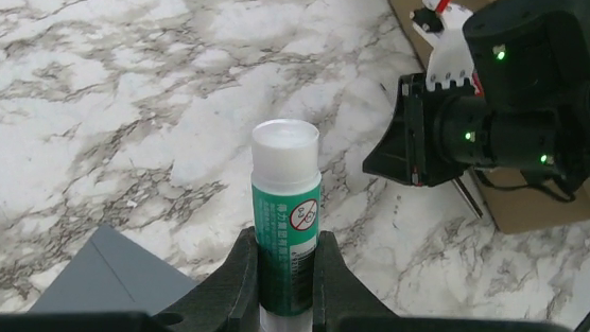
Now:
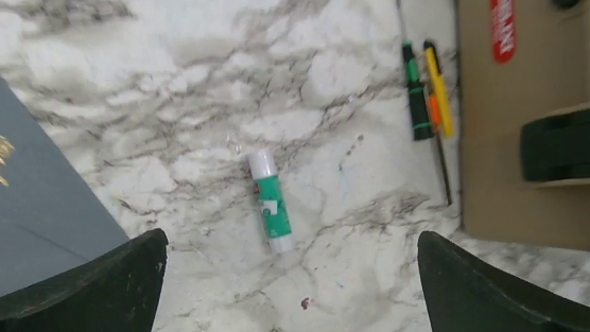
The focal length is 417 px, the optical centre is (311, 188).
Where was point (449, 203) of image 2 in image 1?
[480, 215]
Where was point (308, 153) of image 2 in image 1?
[369, 225]
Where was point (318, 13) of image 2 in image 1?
[334, 123]
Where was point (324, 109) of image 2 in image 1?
[366, 189]
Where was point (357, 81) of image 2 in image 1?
hidden
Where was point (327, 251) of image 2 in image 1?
[410, 290]
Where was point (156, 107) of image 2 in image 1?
hidden
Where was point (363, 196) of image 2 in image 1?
[418, 239]
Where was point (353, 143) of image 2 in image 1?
[396, 204]
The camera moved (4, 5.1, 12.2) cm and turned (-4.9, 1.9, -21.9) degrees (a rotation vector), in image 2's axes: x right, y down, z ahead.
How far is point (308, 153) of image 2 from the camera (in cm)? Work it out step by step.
Match in image 1: (369, 225)
Lens distortion: small
Without the rotation = (369, 225) rotated by (4.9, -1.9, 21.9) degrees = (344, 206)
Shift in y = 206 - 153 = 53 px
Pixels from centre = 206 - 188 = 18 px
Depth = (focal length · move down - pixels from centre · move ahead) / shift = (417 · 5.1 - 18 · 12.2) / 53 = (2126.7 - 219.6) / 53 = 1907.1 / 53 = 36.0 cm
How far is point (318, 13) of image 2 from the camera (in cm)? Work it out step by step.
Match in image 1: (334, 123)
Lens distortion: small
Without the rotation = (334, 123) rotated by (4.9, -1.9, 21.9) degrees = (350, 98)
Shift in y = 98 - 13 = 85 px
Pixels from centre = 98 - 188 = -90 px
Depth = (focal length · move down - pixels from centre · move ahead) / shift = (417 · 5.1 - (-90) · 12.2) / 85 = (2126.7 - (-1098)) / 85 = 3224.7 / 85 = 37.9 cm
